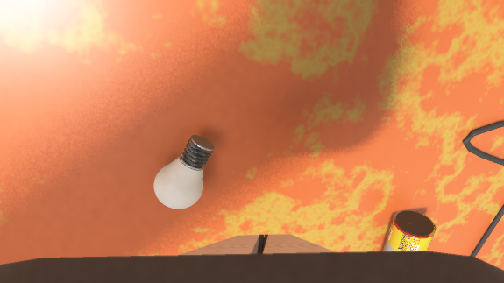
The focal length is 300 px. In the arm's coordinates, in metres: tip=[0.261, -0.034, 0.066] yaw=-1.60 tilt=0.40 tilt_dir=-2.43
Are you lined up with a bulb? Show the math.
Bulb: pixel (184, 175)
Spot straight below the gripper: (226, 127)
Offset right in the picture ≈ -0.027 m
Offset up in the picture ≈ -0.014 m
Picture right, in the arm's axes = (cos(yaw), sin(yaw)) = (cos(-1.60), sin(-1.60)) = (-0.029, -1.000)
Picture up, in the arm's axes = (-sin(yaw), cos(yaw)) = (1.000, -0.029)
Move = offset right × picture right + offset up × picture up = -0.027 × (-0.029, -1.000) + (-0.014) × (1.000, -0.029) = (-0.013, 0.027) m
Target = tip + move = (0.261, -0.034) + (-0.013, 0.027) = (0.248, -0.007) m
Distance to move = √((-0.013)² + 0.027²) = 0.030 m
Lined up (within 0.02 m)? 0.030 ≥ 0.02, so no
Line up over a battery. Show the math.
Battery: pixel (409, 232)
Spot straight below the gripper: (226, 127)
Offset right in the picture ≈ 0.128 m
Offset up in the picture ≈ -0.099 m
Picture right, in the arm's axes = (cos(yaw), sin(yaw)) = (cos(-1.60), sin(-1.60)) = (-0.029, -1.000)
Picture up, in the arm's axes = (-sin(yaw), cos(yaw)) = (1.000, -0.029)
Move = offset right × picture right + offset up × picture up = 0.128 × (-0.029, -1.000) + (-0.099) × (1.000, -0.029) = (-0.103, -0.125) m
Target = tip + move = (0.261, -0.034) + (-0.103, -0.125) = (0.158, -0.159) m
Distance to move = √((-0.103)² + (-0.125)²) = 0.162 m
Lined up before the move (within 0.02 m)? 0.162 ≥ 0.02, so no
